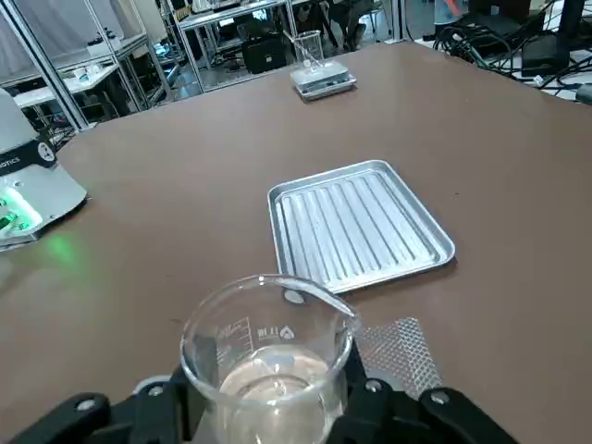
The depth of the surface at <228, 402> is 11 cm.
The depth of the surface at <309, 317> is 16 cm.
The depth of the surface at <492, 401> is 27 cm.
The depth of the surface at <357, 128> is 74 cm.
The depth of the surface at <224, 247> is 51 cm.
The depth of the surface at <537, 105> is 64 cm.
